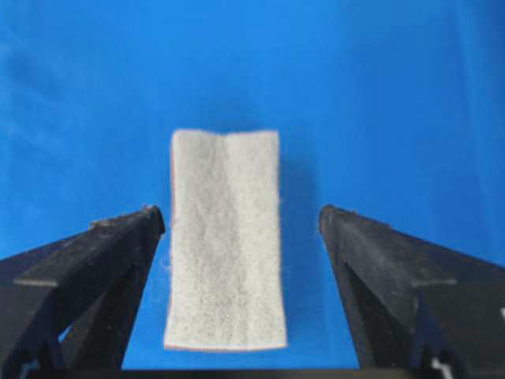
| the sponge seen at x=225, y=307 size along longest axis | 11 centimeters |
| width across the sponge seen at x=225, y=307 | 5 centimeters |
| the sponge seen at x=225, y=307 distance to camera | 24 centimeters |
